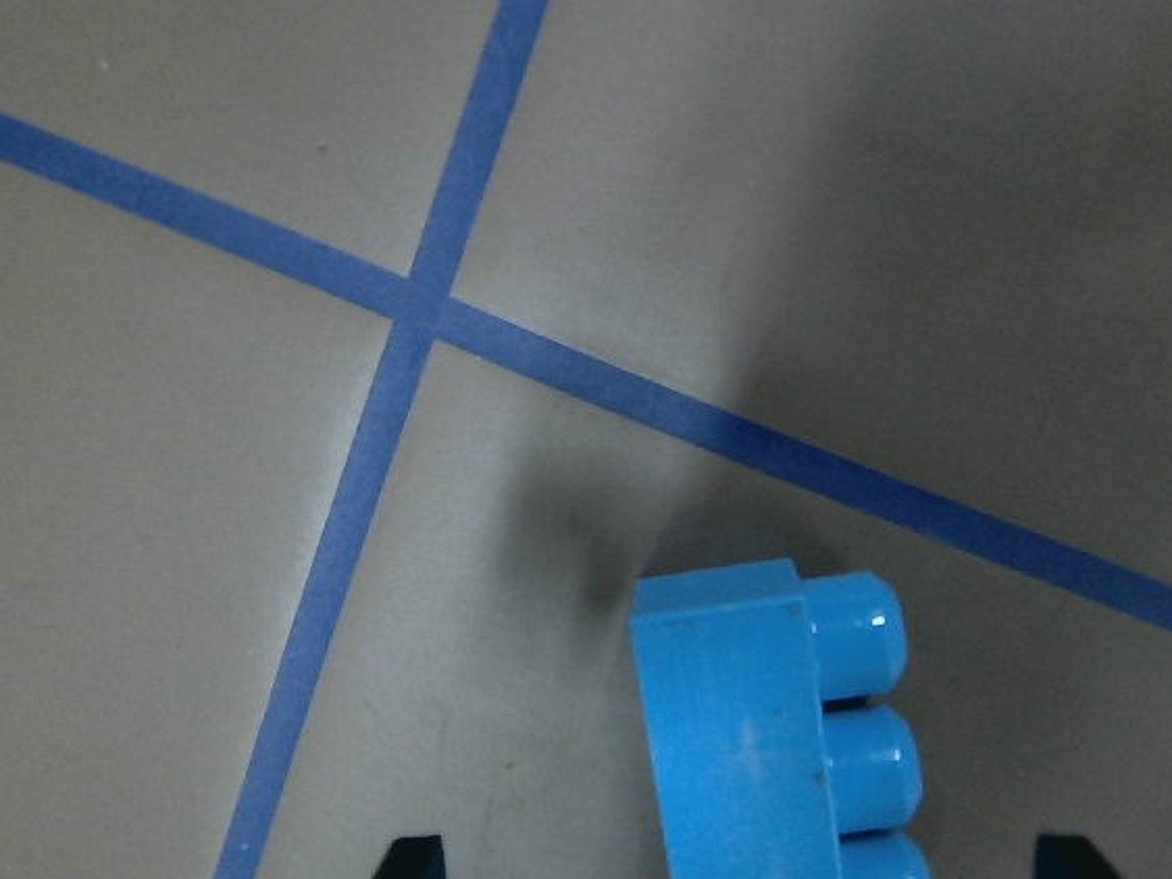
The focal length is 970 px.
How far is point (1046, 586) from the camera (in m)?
0.225
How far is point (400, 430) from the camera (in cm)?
22.1
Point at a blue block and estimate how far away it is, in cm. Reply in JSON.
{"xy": [783, 796], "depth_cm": 19.1}
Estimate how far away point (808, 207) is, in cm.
20.8
